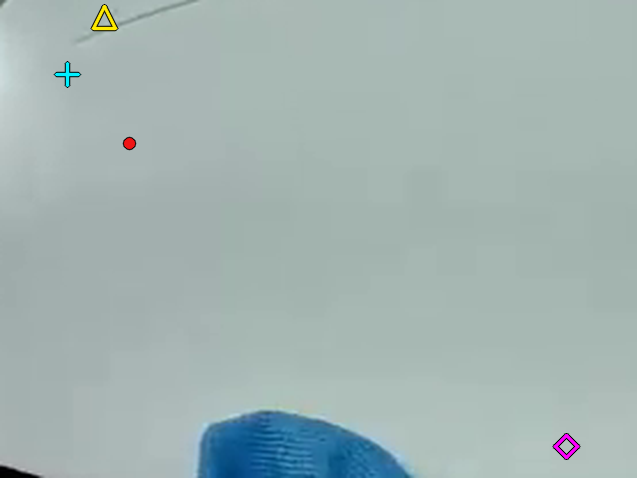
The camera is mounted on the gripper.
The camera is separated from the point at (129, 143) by 24.2cm.
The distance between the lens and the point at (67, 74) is 32.3cm.
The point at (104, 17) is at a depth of 37.1cm.
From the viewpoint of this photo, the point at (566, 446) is 11.8cm away.
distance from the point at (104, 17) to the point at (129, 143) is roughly 21.8cm
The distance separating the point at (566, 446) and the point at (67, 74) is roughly 38.3cm.
